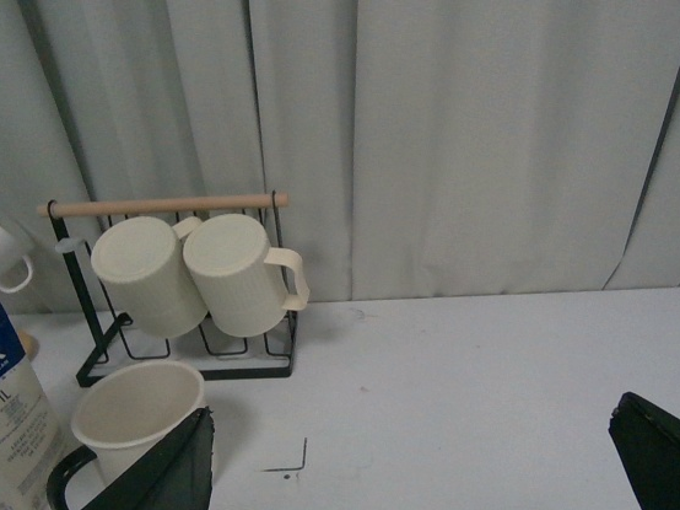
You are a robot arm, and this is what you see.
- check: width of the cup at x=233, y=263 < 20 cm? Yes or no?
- Yes
